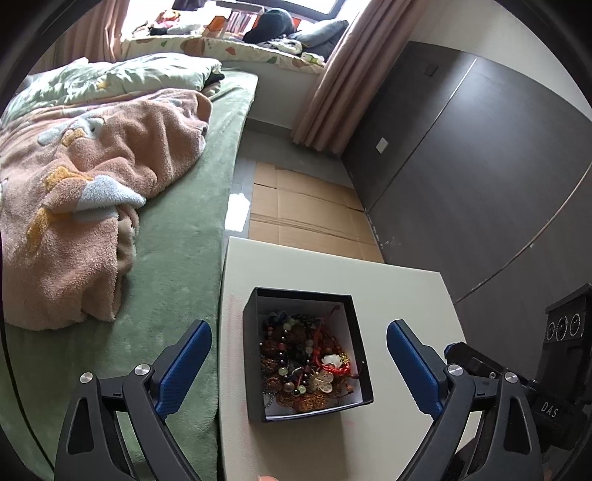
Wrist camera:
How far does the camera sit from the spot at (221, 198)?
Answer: approx. 340 mm
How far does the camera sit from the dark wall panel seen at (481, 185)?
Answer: approx. 612 mm
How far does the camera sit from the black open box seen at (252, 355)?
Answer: approx. 176 mm
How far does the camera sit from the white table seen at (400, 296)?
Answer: approx. 349 mm
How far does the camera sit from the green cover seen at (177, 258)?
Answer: approx. 242 mm
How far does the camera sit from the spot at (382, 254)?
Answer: approx. 1134 mm
